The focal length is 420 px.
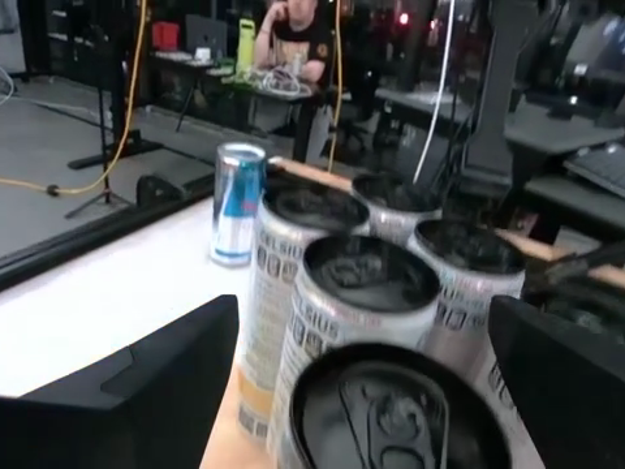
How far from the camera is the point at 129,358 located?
70mm

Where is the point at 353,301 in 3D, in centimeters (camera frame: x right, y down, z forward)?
(1.4, 2.3, 14.3)

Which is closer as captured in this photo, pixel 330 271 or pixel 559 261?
pixel 330 271

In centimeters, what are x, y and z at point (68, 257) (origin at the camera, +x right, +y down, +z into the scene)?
(-26.1, 2.5, 45.4)

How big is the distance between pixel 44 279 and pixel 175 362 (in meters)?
0.43

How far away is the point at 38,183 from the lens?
2.34 metres

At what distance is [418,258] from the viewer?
17.1 cm

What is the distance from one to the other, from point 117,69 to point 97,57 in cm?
11.5

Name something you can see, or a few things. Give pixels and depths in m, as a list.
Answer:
- person (292, 26): 2.217 m

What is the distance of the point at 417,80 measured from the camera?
3.474ft

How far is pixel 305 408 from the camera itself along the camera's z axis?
0.407ft

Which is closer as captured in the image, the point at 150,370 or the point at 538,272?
the point at 150,370

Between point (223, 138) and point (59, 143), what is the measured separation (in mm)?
1184

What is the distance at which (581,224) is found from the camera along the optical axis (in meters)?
0.77

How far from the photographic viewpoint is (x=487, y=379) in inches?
6.54

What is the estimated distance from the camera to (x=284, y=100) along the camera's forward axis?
77.43 inches

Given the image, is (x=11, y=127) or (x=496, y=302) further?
(x=11, y=127)
